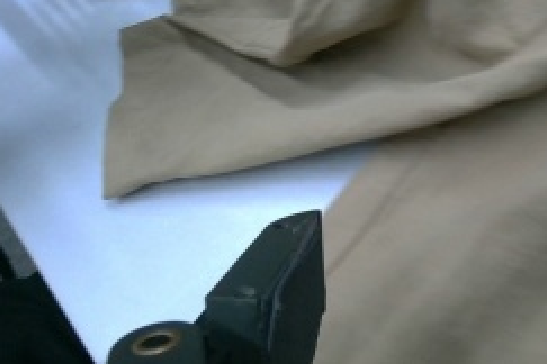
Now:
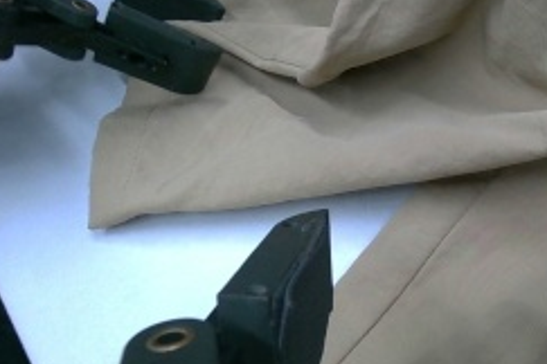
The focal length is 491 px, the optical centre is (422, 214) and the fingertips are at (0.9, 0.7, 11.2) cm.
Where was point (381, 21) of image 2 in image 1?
[334, 8]
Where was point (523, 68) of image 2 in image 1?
[455, 42]
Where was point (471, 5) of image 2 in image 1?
out of view
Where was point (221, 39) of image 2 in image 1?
[208, 31]
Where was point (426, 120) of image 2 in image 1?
[380, 91]
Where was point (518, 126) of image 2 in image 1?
[450, 88]
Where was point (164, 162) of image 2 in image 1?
[163, 138]
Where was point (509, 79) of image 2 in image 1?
[448, 53]
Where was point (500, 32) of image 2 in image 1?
[435, 14]
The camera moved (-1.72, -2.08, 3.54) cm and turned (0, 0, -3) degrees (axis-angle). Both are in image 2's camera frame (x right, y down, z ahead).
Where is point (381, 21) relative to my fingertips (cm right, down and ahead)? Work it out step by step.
Same point in image 1: (334, 8)
Lens distortion: small
Without the rotation = (334, 8) rotated by (0, 0, 3) degrees = (345, 4)
Shift in x = 345 - 381 = -36 px
Pixels from centre = 345 - 422 = -77 px
Depth = (focal length × move right - pixels from centre × move ahead) / shift = (491 × (-1.72) - (-77) × 3.54) / (-36) = (-844.52 - (-272.58)) / (-36) = -571.94 / (-36) = 15.9 cm
Right of the camera = (x - centre x) × depth / focal length = (381 - 422) × 15.9 / 491 = -1.3 cm
Down from the camera = (y - centre y) × depth / focal length = (21 - 214) × 15.9 / 491 = -6.2 cm
From the fingertips = (right, down, depth) - fingertips = (-1.3, -6.2, 15.9) - (0.9, 0.7, 11.2) = (-2.2, -6.9, 4.7) cm
Between the fingers? no
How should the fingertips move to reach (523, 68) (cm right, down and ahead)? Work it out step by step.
Same point in image 1: (455, 42)
Lens distortion: small
Without the rotation = (455, 42) rotated by (0, 0, 3) degrees = (464, 44)
Shift in x = 464 - 523 = -59 px
Pixels from centre = 464 - 422 = 42 px
Depth = (focal length × move right - pixels from centre × move ahead) / shift = (491 × (-1.72) - 42 × 3.54) / (-59) = (-844.52 - 148.68) / (-59) = -993.2 / (-59) = 16.8 cm
Right of the camera = (x - centre x) × depth / focal length = (523 - 422) × 16.8 / 491 = 3.5 cm
Down from the camera = (y - centre y) × depth / focal length = (68 - 214) × 16.8 / 491 = -5.0 cm
From the fingertips = (right, down, depth) - fingertips = (3.5, -5.0, 16.8) - (0.9, 0.7, 11.2) = (2.6, -5.7, 5.6) cm
Between the fingers? no
